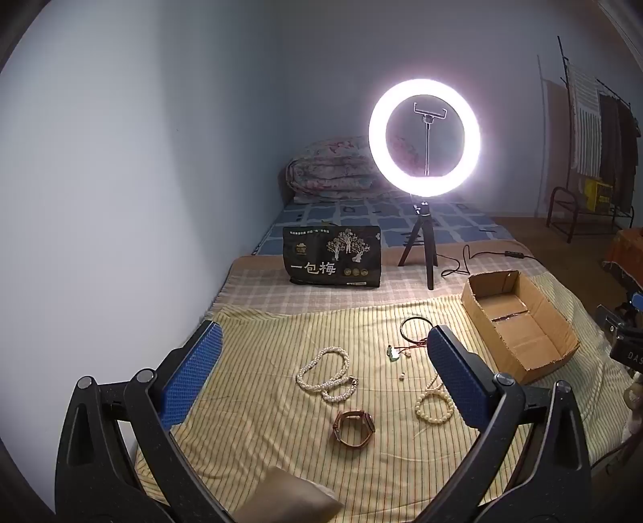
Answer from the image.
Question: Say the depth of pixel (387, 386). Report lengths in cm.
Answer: 34.6 cm

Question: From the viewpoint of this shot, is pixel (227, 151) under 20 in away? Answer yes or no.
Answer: no

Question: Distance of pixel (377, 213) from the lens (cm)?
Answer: 109.7 cm

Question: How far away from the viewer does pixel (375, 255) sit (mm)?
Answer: 561 mm

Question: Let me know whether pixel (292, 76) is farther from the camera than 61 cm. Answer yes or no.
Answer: yes

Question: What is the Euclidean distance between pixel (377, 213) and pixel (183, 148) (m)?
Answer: 0.848 m

